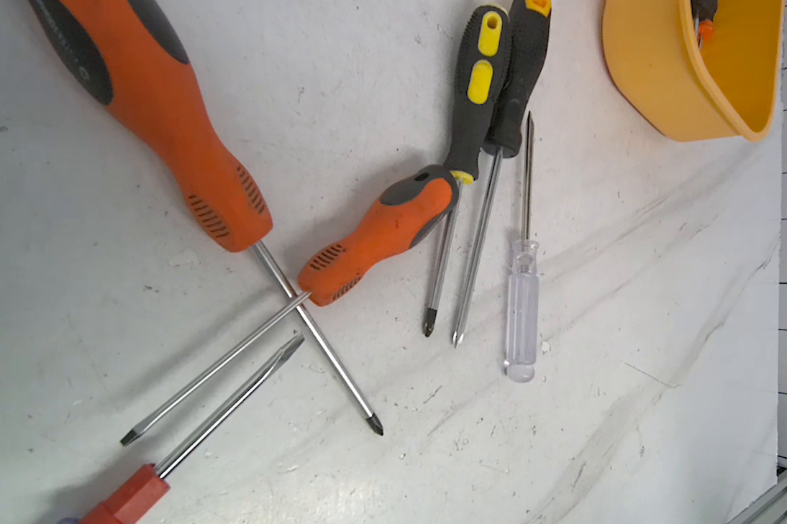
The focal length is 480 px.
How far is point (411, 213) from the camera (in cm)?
20.4
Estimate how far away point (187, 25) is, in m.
0.167
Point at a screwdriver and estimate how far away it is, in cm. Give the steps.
Pixel: (111, 35)
Opposite edges: (118, 119), (192, 68)
Span in pixels = sqrt((192 - 118)^2 + (119 - 68)^2) = 90 px
Actual span ≈ 2.5 cm
Depth = focal length * actual span / span in pixels = 480 * 2.5 / 90 = 13.3 cm
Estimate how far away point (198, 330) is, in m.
0.171
